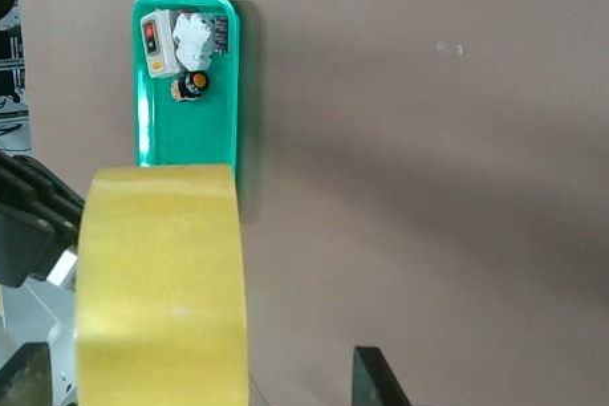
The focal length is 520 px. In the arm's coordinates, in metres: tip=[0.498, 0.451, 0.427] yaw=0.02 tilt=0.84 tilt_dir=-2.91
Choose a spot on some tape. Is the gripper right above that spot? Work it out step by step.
Tape: pixel (166, 315)
Where the gripper would land: (207, 357)
Error right in the image ≈ -0.003 m
Error up in the image ≈ 0.020 m
Image right, in the arm's axes = (cos(yaw), sin(yaw)) = (cos(0.02), sin(0.02)) = (1.000, 0.020)
Image up, in the arm's axes = (-sin(yaw), cos(yaw)) = (-0.020, 1.000)
Move = error right × image right + error up × image up = -0.003 × (1.000, 0.020) + 0.020 × (-0.020, 1.000) = (-0.003, 0.020) m
Goal = tip + move = (0.498, 0.451) + (-0.003, 0.020) = (0.495, 0.471) m
Length of the move = √((-0.003)² + 0.020²) = 0.02022 m
Lined up (within 0.02 m)? 0.02022 ≥ 0.02, so no
